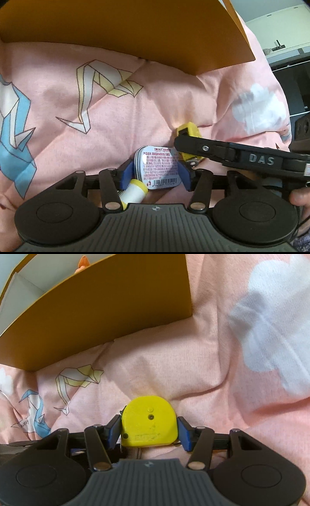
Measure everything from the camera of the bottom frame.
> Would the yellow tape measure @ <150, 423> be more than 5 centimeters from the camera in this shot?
Yes
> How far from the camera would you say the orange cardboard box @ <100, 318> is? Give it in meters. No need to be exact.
0.16
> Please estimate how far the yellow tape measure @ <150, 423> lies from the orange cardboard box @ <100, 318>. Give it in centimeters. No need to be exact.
12
